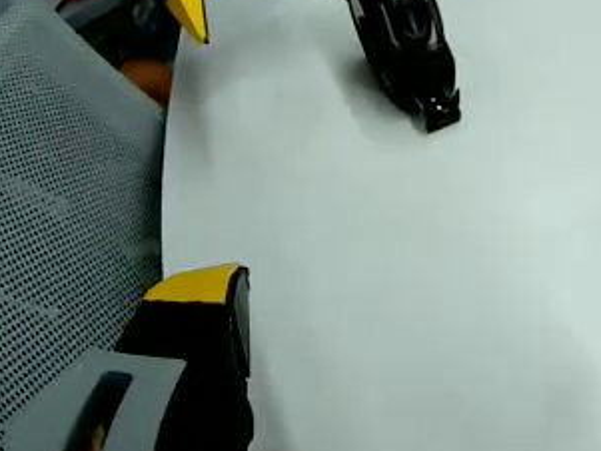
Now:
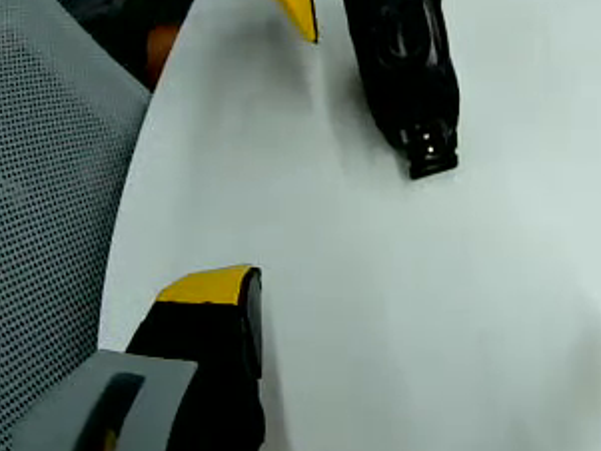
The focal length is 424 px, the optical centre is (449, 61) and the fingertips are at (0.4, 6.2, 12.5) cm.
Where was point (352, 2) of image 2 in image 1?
out of view
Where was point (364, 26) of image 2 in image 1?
[379, 16]
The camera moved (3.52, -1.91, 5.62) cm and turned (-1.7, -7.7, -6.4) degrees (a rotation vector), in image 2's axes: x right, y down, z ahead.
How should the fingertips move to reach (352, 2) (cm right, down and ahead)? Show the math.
In image 1: out of view, so can't triangulate
Estimated depth ≈ 19.8 cm
Right of the camera ≈ -4.7 cm
Down from the camera ≈ -2.8 cm
Offset = (right, down, depth) − fingertips = (-4.7, -2.8, 19.8) − (0.4, 6.2, 12.5) = (-5.1, -9.0, 7.3) cm
Between the fingers? no
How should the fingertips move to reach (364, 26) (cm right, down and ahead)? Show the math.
In image 1: (379, 16)
Lens distortion: small
Corrected for the turn = (379, 16) rotated by (1.7, 7.7, 6.4) degrees = (442, 0)
Disparity in x = 442 − 364 = 78 px
Pixels from centre = 442 − 449 = -7 px
Depth = (focal length × move right − pixels from centre × move ahead) / disparity = (424 × 3.52 − (-7) × 5.62) / 78 = (1492.48 − (-39.34)) / 78 = 1531.82 / 78 = 19.6 cm
Right of the camera = (x − centre x) × depth / focal length = (364 − 449) × 19.6 / 424 = -3.9 cm
Down from the camera = (y − centre y) × depth / focal length = (26 − 61) × 19.6 / 424 = -1.6 cm
Offset = (right, down, depth) − fingertips = (-3.9, -1.6, 19.6) − (0.4, 6.2, 12.5) = (-4.3, -7.8, 7.1) cm
Between the fingers? no
